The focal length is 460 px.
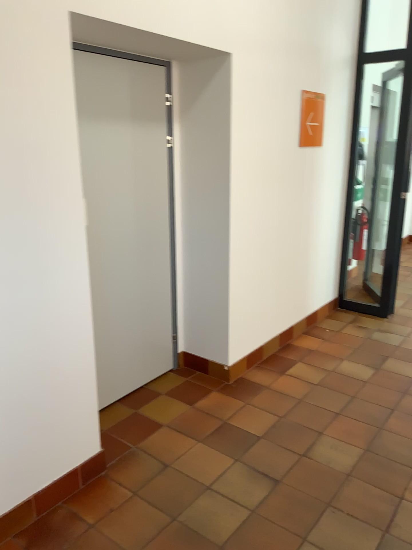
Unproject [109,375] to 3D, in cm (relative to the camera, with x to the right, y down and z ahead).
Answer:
(-61, 68, 288)

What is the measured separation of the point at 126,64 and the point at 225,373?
209cm

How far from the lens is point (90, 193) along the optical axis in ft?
8.38

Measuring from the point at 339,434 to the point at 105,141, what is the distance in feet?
6.94

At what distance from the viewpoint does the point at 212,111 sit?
2781mm

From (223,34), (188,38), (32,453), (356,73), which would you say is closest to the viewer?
(32,453)

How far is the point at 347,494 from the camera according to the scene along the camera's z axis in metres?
2.14

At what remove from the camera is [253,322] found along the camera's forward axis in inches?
134

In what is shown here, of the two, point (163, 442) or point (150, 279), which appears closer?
point (163, 442)

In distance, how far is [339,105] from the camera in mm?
4090

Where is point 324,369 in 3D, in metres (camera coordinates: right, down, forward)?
(0.87, 0.74, 3.34)

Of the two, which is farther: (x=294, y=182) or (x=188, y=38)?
(x=294, y=182)

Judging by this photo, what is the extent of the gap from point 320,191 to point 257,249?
114cm

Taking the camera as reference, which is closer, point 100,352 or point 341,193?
point 100,352

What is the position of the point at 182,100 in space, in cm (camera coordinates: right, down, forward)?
(-14, -106, 287)

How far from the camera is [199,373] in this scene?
326 centimetres

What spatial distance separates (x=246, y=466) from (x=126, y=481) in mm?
605

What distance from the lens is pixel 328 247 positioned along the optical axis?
445 cm

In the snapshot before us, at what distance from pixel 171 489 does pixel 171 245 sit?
161cm

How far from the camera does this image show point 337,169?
4.27m

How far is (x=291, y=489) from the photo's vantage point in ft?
7.09

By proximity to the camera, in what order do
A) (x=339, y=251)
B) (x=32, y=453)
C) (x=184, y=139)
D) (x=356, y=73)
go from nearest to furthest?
(x=32, y=453), (x=184, y=139), (x=356, y=73), (x=339, y=251)

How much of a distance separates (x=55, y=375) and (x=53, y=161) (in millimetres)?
928
